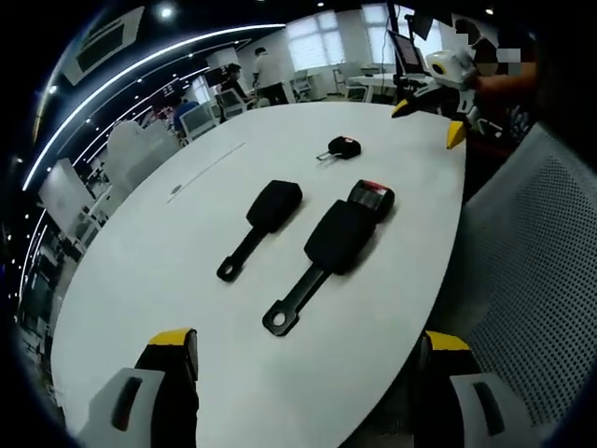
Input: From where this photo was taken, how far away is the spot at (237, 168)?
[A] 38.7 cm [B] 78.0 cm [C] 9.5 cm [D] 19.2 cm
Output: [A]
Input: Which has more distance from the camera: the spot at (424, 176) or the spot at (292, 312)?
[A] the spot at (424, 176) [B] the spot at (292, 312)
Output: [A]
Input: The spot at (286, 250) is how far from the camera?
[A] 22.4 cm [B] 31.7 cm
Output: [A]
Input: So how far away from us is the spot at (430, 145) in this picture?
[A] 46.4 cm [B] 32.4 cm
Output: [B]
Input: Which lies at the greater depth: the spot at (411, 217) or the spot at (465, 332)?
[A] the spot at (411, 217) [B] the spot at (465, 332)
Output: [A]
